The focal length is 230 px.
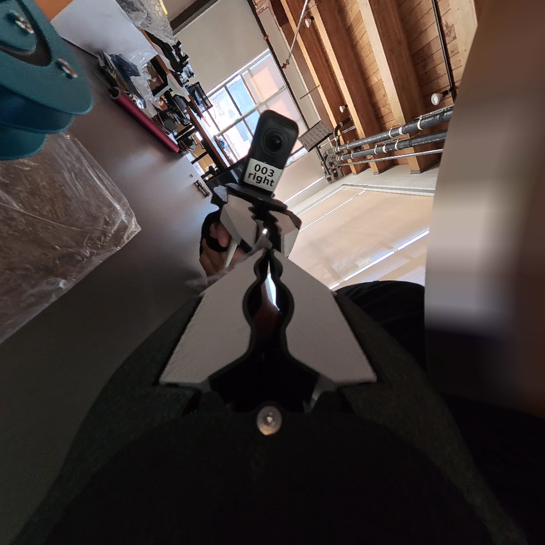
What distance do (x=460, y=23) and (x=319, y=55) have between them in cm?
321.0

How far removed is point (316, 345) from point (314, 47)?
6088mm

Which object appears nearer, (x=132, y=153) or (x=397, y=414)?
(x=397, y=414)

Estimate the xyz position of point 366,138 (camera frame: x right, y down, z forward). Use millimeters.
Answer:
(1568, -2223, 3798)

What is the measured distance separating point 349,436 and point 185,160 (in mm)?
679

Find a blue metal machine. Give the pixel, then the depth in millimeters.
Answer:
(32, 85), 70 millimeters

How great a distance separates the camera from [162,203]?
311 millimetres

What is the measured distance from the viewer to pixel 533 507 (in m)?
0.15

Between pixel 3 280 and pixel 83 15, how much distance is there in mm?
402

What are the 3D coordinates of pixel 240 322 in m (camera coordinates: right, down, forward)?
(-0.012, 0.018, 0.082)

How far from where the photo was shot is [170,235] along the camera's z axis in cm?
28.0

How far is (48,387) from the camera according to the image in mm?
96

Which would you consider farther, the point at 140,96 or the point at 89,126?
the point at 140,96

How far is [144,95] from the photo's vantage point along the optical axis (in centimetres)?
49.5

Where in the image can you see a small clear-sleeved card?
[272,290]

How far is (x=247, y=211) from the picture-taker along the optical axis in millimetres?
192

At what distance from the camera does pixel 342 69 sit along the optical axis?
151.24 inches

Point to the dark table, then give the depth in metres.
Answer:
(165, 227), 0.276 metres

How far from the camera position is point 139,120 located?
1.289 feet
